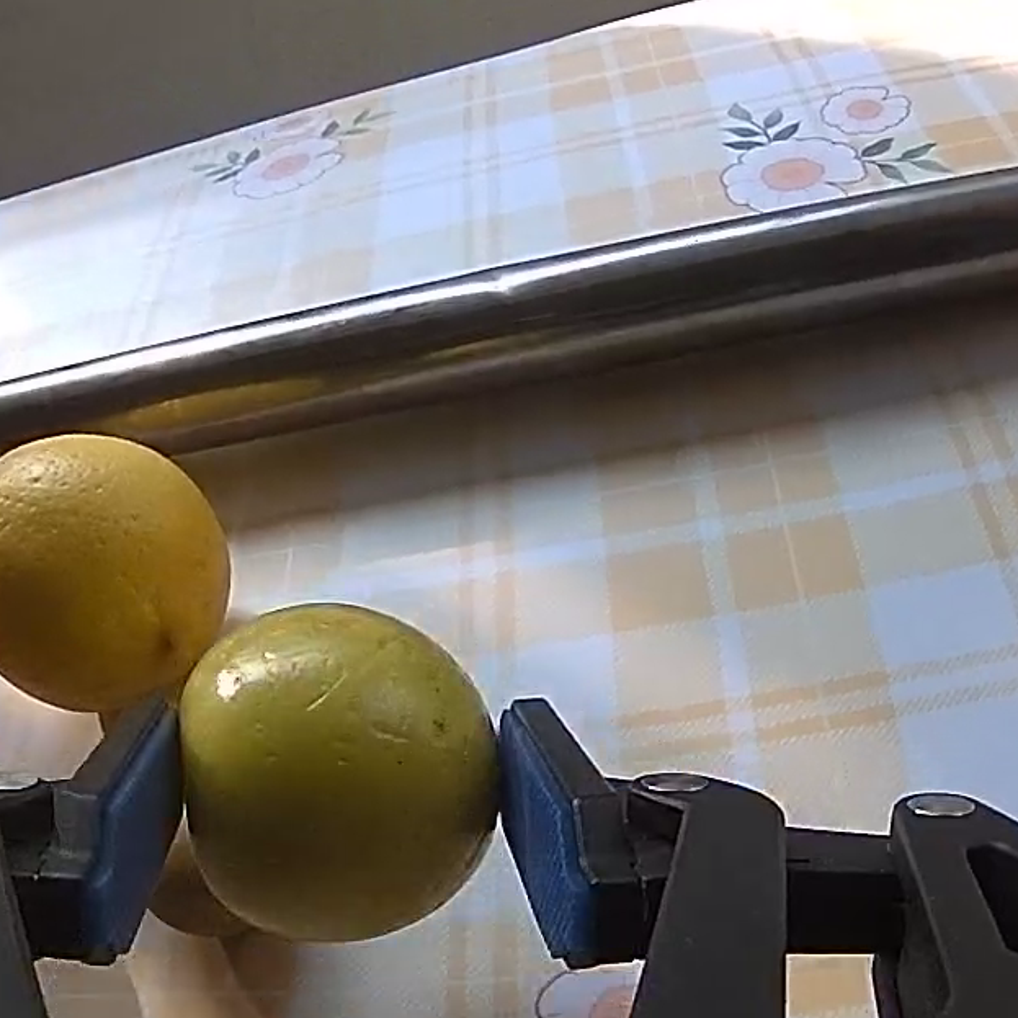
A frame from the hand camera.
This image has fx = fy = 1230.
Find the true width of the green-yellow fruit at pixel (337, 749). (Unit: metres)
0.033 m.
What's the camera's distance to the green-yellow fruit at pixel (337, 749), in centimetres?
12.1 cm.
